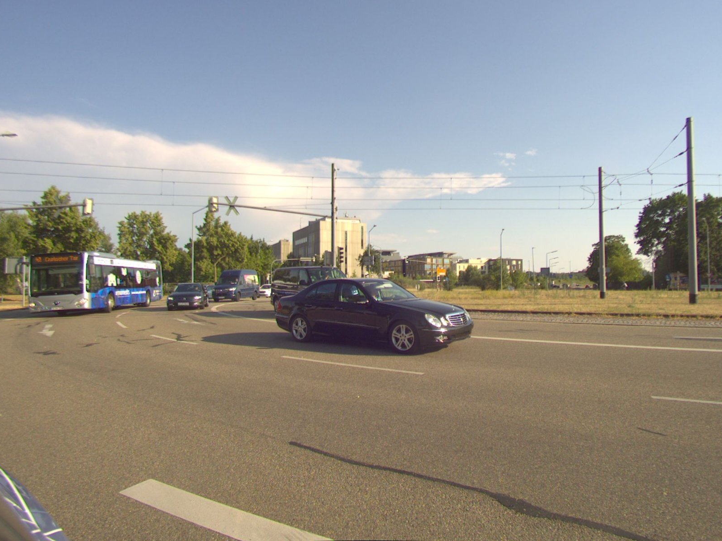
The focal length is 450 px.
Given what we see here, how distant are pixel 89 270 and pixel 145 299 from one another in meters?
7.08

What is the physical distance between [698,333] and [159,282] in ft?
102

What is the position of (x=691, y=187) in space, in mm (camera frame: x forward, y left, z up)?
(20859, -15615, 3831)

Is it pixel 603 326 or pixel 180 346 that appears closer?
pixel 180 346

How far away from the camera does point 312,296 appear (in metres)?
9.99

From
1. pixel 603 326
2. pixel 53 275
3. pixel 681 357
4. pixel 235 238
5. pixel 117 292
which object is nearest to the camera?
pixel 681 357

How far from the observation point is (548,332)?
11.9 meters

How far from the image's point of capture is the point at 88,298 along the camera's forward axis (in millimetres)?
21652

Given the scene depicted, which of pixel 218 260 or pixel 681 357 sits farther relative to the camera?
pixel 218 260

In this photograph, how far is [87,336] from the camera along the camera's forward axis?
1366cm

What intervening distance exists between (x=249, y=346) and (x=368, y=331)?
3139 millimetres

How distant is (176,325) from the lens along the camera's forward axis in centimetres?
1682

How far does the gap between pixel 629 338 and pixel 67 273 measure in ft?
76.6

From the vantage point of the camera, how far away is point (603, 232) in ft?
97.1

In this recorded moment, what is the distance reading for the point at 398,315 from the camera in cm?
859

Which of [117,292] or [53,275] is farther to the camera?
[117,292]

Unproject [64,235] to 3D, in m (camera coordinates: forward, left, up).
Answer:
(36.59, 23.61, 2.75)

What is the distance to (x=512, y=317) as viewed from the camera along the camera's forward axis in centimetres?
1575

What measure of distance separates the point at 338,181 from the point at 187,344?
14397 mm

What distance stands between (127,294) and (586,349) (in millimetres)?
24948

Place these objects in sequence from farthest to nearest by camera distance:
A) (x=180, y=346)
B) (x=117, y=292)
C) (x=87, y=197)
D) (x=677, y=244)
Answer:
(x=677, y=244) > (x=117, y=292) > (x=87, y=197) > (x=180, y=346)

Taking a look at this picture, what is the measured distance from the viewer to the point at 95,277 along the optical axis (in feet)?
72.3

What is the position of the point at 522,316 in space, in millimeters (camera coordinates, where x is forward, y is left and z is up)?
(15954, -5792, -1612)
